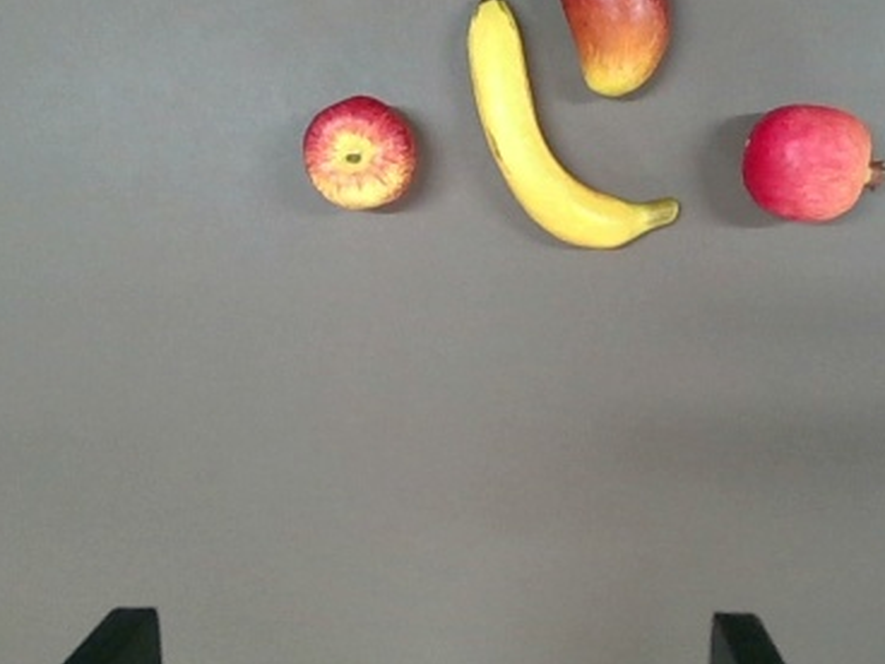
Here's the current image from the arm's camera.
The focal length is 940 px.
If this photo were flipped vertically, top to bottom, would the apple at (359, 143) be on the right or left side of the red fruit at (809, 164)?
left

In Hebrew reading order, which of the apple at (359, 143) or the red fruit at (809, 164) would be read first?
the red fruit

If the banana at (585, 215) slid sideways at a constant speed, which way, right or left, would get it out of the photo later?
left

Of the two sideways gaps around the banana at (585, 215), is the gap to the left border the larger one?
yes

